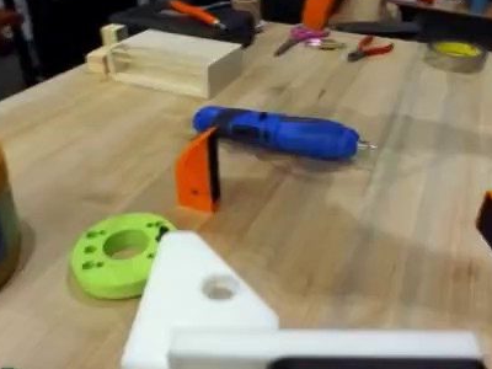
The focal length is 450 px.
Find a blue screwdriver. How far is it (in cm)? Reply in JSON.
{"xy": [301, 135], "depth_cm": 51.4}
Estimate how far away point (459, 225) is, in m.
0.440
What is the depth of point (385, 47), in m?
0.866
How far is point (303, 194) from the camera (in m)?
0.475
